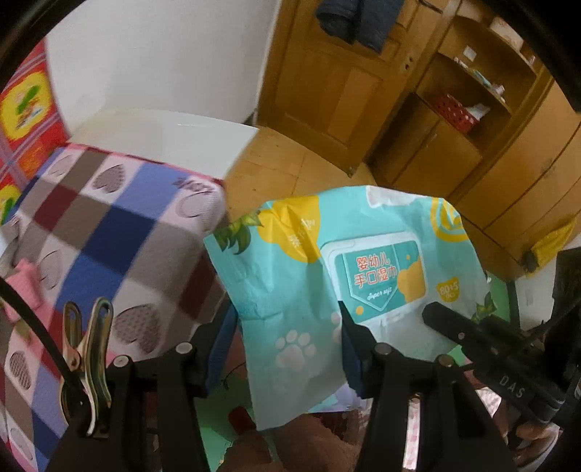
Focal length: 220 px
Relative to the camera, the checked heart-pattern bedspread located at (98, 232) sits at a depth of 19.4 cm.
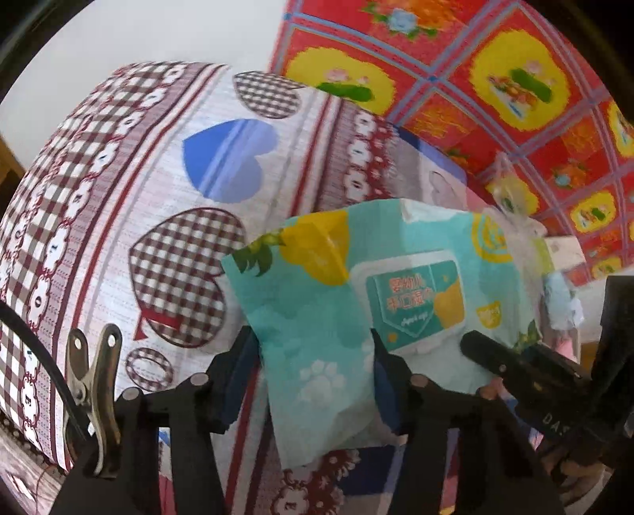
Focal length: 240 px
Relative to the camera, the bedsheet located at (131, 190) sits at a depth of 12.7 cm.
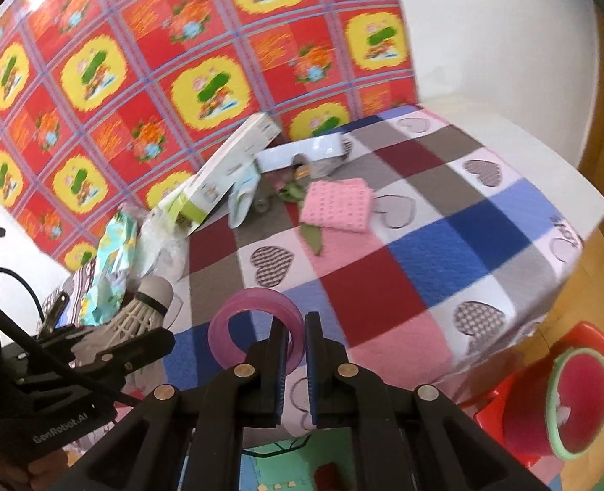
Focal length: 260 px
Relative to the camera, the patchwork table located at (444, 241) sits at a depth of 22.7 cm.
